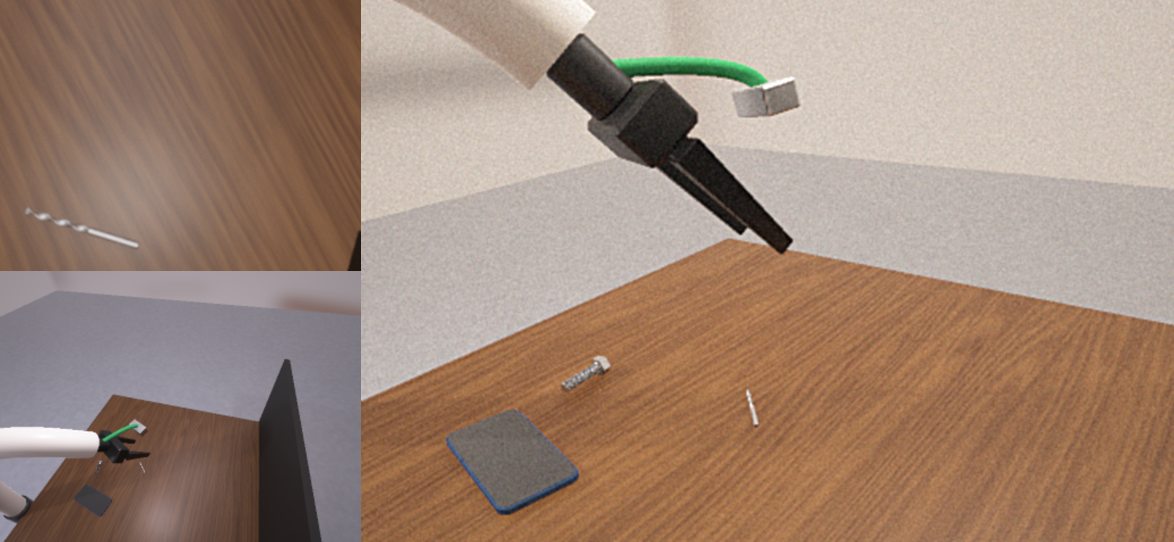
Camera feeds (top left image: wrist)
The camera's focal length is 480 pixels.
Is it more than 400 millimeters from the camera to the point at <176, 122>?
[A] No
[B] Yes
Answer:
A
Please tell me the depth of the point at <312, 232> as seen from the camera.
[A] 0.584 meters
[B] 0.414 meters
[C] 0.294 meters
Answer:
C
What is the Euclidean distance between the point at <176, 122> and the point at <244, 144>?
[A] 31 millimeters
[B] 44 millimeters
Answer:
B
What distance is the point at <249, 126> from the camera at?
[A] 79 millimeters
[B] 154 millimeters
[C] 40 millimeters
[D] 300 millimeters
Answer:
D
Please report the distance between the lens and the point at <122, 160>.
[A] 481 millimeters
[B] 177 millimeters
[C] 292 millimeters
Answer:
C
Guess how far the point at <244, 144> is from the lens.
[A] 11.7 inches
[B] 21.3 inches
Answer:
A
